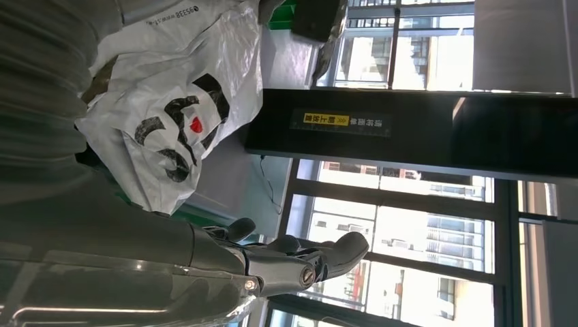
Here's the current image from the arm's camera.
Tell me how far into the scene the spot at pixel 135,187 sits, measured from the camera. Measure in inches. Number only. 10.7
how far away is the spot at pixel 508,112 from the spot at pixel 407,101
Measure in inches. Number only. 6.7
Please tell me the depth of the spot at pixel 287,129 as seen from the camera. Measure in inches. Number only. 24.6
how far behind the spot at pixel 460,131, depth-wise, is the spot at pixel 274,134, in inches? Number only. 4.2
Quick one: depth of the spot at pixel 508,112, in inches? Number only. 20.1
